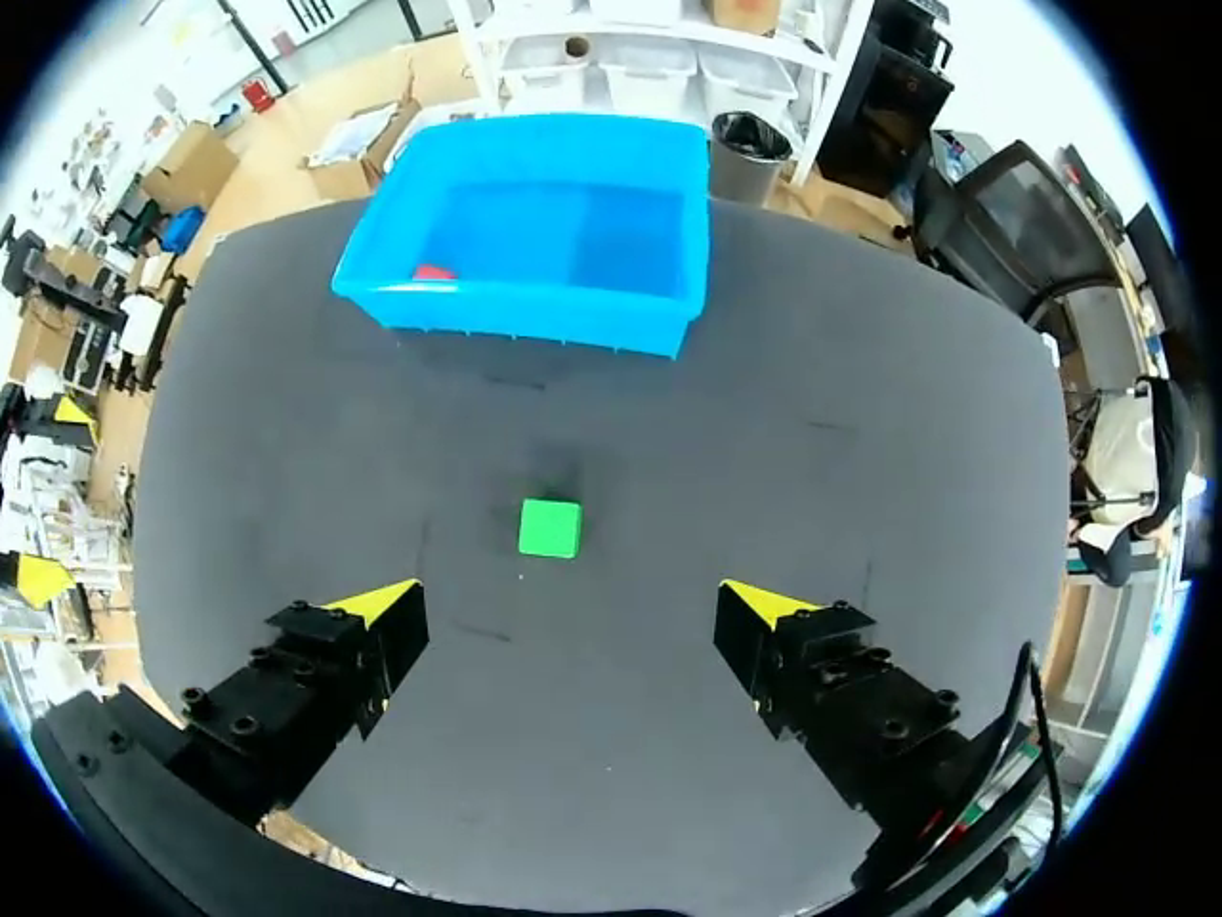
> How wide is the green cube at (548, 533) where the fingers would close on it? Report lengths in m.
approximately 0.031 meters
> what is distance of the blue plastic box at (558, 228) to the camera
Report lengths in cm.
approximately 27.4 centimeters
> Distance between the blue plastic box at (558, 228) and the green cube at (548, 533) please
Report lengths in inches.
approximately 8.7 inches
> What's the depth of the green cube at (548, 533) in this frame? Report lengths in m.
approximately 0.206 meters
